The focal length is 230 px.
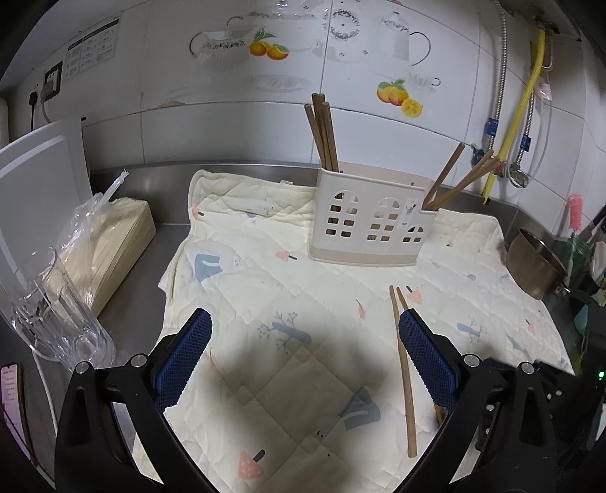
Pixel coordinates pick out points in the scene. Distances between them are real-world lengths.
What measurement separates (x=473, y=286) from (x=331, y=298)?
0.278 m

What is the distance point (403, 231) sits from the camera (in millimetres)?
331

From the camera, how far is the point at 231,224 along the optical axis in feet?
1.254

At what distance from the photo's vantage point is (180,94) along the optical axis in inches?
11.78

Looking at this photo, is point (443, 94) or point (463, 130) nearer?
point (443, 94)

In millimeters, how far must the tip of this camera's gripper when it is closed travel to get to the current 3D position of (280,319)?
144

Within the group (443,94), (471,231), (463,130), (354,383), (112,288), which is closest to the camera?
(354,383)

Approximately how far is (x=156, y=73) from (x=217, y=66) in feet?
0.389

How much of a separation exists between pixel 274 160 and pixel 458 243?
43.5cm

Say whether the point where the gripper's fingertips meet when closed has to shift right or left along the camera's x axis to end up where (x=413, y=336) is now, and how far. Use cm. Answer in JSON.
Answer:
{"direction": "right", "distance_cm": 4.9}

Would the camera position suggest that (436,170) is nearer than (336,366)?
No

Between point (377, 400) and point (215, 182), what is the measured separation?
0.377 m

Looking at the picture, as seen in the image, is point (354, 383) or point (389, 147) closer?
point (354, 383)

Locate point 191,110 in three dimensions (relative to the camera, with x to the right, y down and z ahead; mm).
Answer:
(-199, -234, 321)

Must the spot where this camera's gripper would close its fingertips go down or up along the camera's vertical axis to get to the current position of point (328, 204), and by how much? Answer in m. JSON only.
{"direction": "up", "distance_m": 0.088}

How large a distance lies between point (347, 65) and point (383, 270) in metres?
0.353

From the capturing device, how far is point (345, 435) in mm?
156

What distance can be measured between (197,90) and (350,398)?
484mm

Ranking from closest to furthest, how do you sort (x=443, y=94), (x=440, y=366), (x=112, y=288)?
(x=440, y=366)
(x=112, y=288)
(x=443, y=94)

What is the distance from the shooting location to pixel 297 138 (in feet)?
1.240

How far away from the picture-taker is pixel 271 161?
38.9 cm

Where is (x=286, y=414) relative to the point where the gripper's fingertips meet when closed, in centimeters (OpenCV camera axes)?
(-1.7, 11.9, 4.0)

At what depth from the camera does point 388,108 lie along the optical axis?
352mm

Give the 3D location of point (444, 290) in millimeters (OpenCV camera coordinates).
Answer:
(229, 75, 332)

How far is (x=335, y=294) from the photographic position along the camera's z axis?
306mm

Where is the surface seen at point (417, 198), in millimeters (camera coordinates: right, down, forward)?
(157, -64, 296)

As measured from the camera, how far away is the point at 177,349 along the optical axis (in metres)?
0.073
